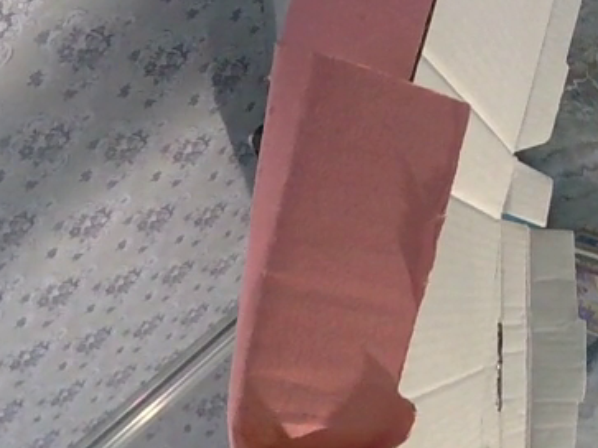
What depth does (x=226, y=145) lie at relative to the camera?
0.715 metres

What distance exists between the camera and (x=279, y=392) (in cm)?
8.6

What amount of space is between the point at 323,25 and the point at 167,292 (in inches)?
28.87

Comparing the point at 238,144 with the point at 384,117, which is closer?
the point at 384,117

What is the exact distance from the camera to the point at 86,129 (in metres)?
0.555

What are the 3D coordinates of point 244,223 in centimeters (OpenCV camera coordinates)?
(-7.1, 0.0, 83.8)

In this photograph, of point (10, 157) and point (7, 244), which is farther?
point (7, 244)

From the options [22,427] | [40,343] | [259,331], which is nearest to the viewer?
[259,331]

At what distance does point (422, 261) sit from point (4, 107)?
471 millimetres

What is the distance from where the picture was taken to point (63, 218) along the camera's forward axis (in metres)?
0.595

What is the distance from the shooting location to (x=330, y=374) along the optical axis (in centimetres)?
8.8

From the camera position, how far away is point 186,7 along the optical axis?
22.12 inches

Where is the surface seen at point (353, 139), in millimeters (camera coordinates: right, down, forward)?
(7, -11, 88)

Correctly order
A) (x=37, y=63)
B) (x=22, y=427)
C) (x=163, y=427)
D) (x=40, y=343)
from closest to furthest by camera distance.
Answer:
(x=37, y=63) < (x=40, y=343) < (x=22, y=427) < (x=163, y=427)

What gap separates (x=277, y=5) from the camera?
579 millimetres

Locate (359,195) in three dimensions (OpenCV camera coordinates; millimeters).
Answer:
(8, -4, 89)

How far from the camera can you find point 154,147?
0.632 m

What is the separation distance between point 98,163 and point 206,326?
40.8cm

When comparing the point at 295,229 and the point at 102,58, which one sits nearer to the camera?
the point at 295,229

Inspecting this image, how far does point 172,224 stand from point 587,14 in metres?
0.481

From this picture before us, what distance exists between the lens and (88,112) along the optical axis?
0.548m

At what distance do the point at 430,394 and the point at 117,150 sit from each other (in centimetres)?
46.0

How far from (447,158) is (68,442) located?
87.7 centimetres
